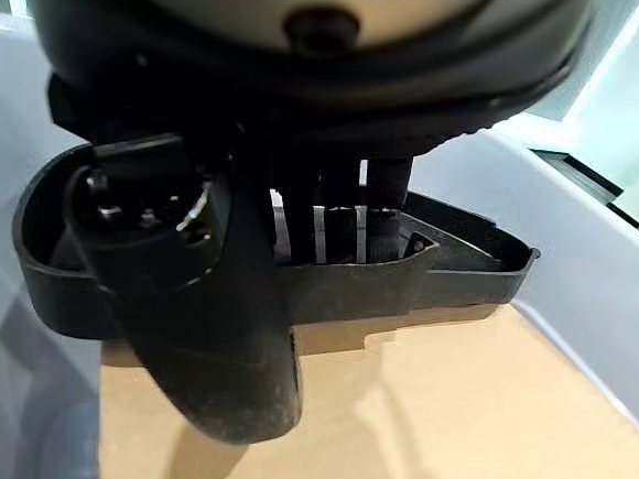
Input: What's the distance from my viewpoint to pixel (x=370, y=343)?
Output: 155 mm
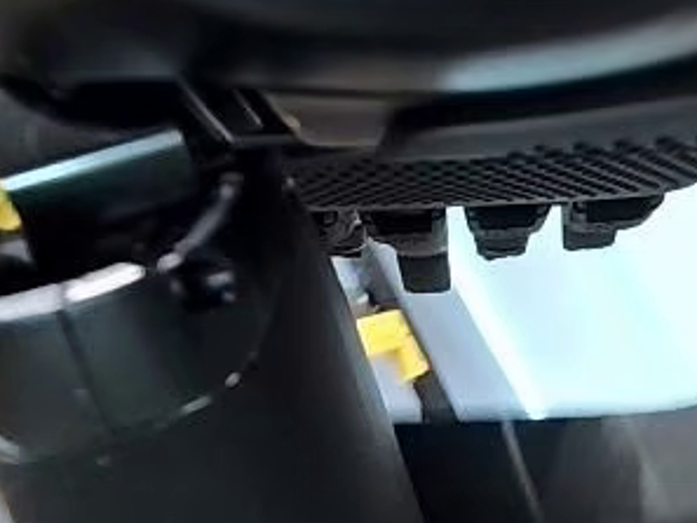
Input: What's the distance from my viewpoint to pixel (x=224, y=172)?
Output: 62 mm
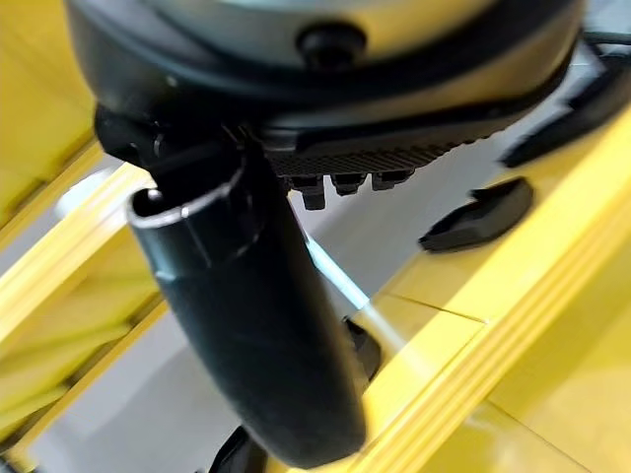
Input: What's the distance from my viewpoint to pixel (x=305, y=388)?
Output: 64 mm
